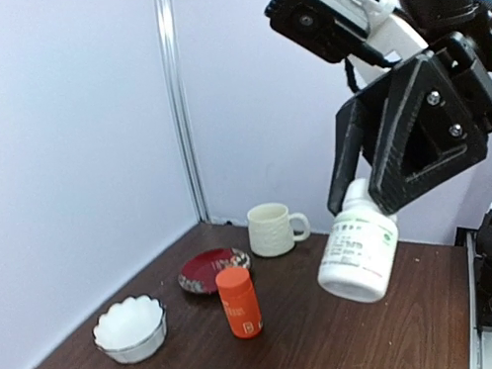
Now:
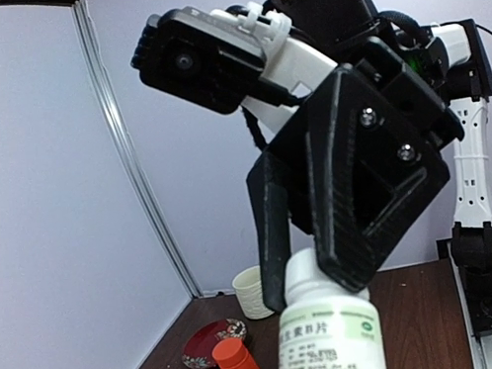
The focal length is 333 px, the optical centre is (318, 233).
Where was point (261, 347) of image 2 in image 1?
[261, 285]
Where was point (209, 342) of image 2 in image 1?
[209, 268]
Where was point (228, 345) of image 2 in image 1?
[234, 274]
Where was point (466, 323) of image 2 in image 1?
[471, 314]
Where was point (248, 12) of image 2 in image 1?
moved
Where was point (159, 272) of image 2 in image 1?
[173, 187]
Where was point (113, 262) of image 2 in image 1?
[130, 166]
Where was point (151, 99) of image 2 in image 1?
[210, 13]
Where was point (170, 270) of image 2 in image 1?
[184, 188]
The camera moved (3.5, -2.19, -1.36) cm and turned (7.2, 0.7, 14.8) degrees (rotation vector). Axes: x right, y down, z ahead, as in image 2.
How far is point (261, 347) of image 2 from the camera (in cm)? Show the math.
Match in image 1: (261, 285)
Lens distortion: too large to triangulate
Depth ≈ 62.1 cm
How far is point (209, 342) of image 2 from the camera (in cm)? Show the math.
Match in image 1: (209, 268)
Lens distortion: too large to triangulate
Depth ≈ 67.0 cm
